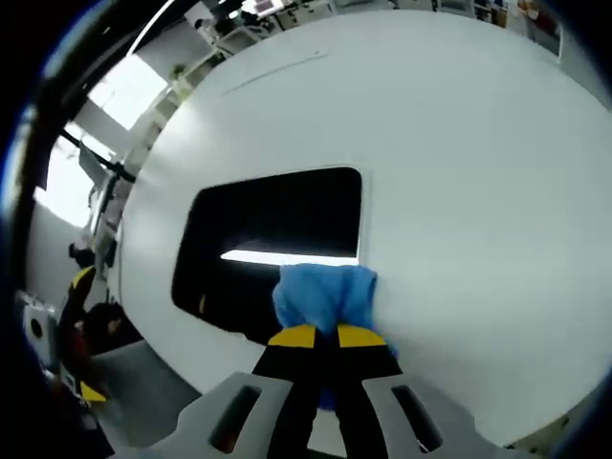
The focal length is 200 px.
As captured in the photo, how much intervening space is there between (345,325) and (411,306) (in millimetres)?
51

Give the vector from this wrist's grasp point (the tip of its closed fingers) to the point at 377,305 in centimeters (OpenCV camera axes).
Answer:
(3.0, -0.6, 0.1)

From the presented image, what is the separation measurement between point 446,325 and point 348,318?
0.070m

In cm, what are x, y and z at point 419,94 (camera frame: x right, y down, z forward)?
(12.1, -16.7, 17.5)

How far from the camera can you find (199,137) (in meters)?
0.336

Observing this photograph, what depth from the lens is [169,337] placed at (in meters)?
0.193

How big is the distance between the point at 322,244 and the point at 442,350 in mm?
119

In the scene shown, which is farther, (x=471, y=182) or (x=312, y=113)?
(x=312, y=113)

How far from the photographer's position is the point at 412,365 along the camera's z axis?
0.105 metres

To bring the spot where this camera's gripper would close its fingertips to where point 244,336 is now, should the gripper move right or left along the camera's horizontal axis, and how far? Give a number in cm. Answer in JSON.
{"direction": "left", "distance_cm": 7.5}

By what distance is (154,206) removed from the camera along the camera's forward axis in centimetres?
32.3

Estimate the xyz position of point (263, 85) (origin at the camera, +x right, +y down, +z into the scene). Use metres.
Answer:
(-0.109, -0.298, 0.313)

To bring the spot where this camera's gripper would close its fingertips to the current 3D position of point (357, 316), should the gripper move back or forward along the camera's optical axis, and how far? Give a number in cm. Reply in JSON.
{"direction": "back", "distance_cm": 1.8}

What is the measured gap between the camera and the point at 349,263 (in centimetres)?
14.0

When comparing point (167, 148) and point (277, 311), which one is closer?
point (277, 311)

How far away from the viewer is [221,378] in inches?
5.90

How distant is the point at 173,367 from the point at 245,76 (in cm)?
63.8

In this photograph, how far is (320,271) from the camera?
11.6cm

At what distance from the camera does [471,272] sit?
0.362ft

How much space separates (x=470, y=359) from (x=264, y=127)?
1.097 ft

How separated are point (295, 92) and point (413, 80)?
177 mm

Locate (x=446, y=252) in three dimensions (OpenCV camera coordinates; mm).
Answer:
(91, 13, 122)

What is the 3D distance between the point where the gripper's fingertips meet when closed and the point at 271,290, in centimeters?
5.7

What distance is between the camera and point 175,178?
314mm

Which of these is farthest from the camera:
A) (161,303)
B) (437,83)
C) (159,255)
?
(159,255)

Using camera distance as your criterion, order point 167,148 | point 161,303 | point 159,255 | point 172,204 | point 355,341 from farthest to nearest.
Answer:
point 167,148 > point 172,204 > point 159,255 > point 161,303 > point 355,341

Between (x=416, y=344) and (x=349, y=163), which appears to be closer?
(x=416, y=344)
